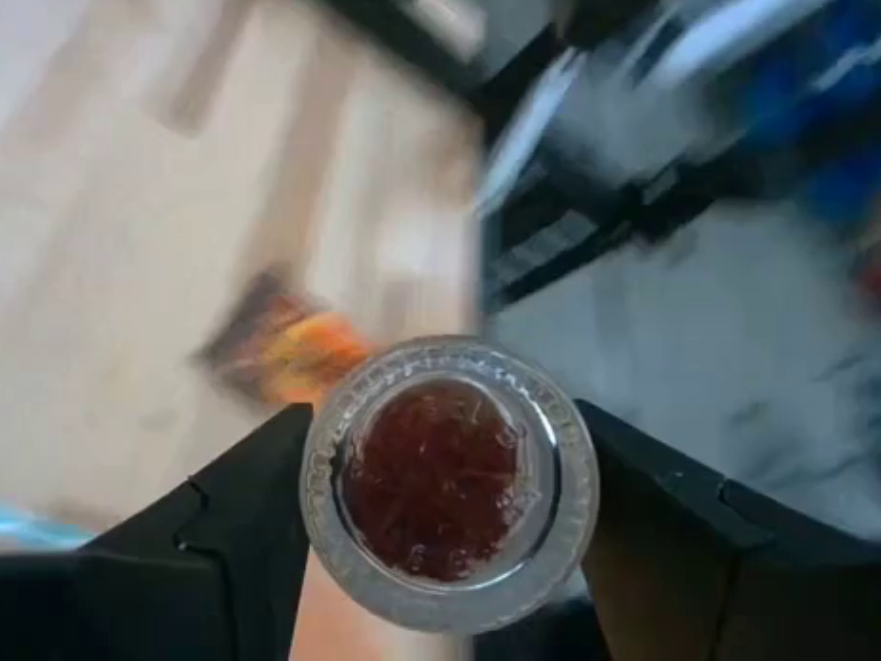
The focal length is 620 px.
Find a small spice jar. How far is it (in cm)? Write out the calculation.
Position in the image: (450, 496)
Opposite edges: (302, 485), (597, 485)
Size in pixels = 597 - 302 = 295 px
Real size ~ 4.0 cm
Distance = focal length * real size / size in pixels = 620 * 4.0 / 295 = 8.4 cm
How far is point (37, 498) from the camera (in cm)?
24.9
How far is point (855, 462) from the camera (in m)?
2.71
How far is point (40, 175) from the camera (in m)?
0.31
